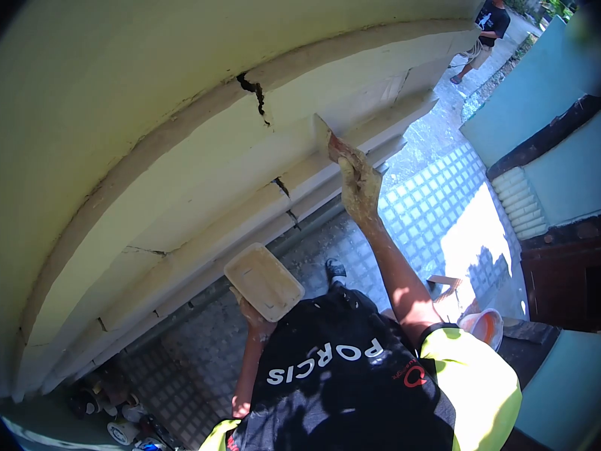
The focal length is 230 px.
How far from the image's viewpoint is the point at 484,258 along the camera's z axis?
57.97 inches

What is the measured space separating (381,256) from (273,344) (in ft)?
0.962

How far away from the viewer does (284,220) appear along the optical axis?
754 mm

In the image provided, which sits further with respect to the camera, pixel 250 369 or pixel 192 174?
pixel 250 369

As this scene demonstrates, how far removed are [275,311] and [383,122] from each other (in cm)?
51.7

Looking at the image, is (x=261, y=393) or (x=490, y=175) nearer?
(x=261, y=393)

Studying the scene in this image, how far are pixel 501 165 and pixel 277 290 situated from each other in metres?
2.069

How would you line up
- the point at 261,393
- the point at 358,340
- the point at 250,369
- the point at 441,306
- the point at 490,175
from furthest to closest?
1. the point at 490,175
2. the point at 441,306
3. the point at 250,369
4. the point at 358,340
5. the point at 261,393

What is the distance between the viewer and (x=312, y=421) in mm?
188

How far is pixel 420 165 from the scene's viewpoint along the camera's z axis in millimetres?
1631

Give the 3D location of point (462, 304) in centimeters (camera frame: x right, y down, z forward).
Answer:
(90.5, 44.2, 99.9)

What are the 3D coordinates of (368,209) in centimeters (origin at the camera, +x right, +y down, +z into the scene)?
(11.2, -2.6, 37.0)

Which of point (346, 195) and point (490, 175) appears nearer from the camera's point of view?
point (346, 195)

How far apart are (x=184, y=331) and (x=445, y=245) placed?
6.630 ft

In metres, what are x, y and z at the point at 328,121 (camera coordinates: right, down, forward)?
(0.051, -0.186, 0.384)

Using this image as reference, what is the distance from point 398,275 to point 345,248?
114.8cm

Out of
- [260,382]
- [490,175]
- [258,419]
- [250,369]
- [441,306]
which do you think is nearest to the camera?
[258,419]

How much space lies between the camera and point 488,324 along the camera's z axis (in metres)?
0.849

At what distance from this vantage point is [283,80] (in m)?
0.188

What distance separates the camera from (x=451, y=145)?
162.8cm

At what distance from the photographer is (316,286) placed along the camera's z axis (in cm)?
145.8

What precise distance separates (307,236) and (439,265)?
3.377 ft

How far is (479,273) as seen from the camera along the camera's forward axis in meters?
1.450
